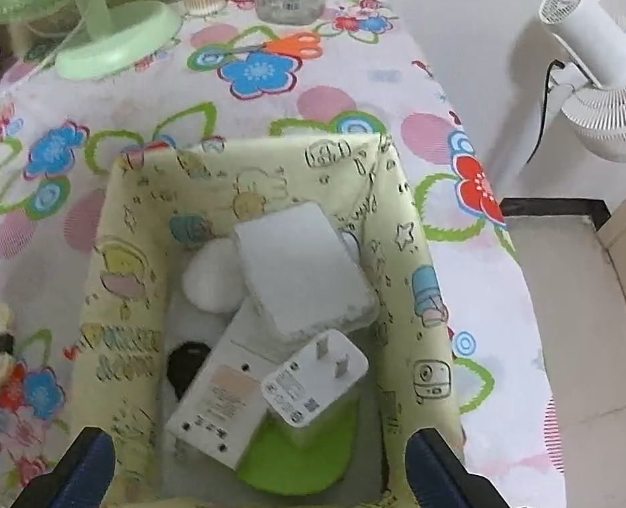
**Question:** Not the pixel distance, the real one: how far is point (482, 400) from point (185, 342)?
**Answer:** 0.194 metres

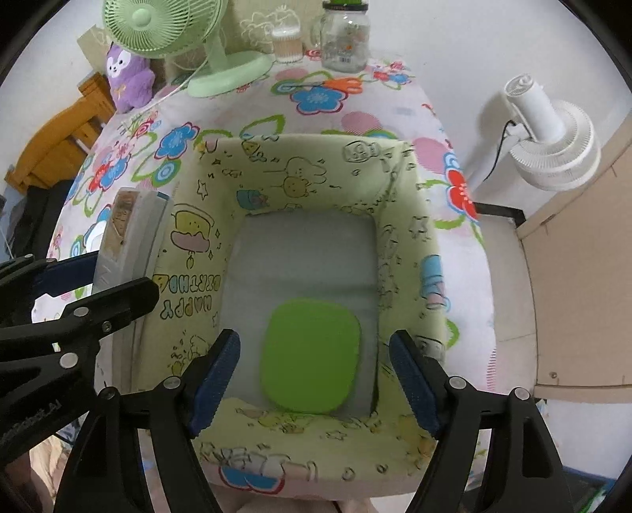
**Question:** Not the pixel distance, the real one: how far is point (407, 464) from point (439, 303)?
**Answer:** 0.081 metres

